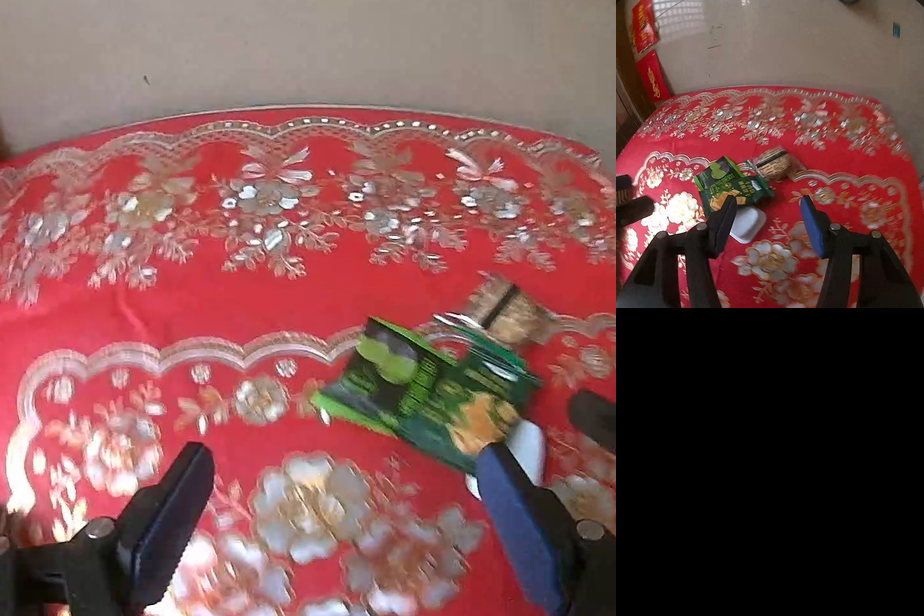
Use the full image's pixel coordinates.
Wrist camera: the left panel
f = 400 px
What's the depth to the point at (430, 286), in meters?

The depth is 0.265m.

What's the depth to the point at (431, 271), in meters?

The depth is 0.274m.

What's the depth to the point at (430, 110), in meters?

The depth is 0.431m.

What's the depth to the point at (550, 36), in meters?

The depth is 0.331m.

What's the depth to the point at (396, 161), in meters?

The depth is 0.355m.

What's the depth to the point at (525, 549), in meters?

The depth is 0.067m.

